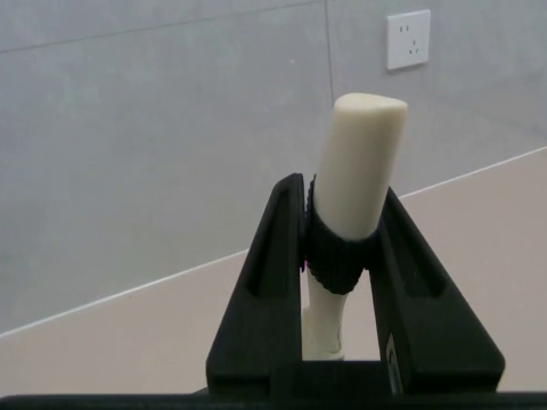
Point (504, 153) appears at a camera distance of 0.903 meters.
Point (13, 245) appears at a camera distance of 0.573 meters.
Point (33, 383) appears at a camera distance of 0.542 meters.
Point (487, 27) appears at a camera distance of 0.697 meters.
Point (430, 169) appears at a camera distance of 0.815 meters.
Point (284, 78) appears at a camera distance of 0.619 meters.
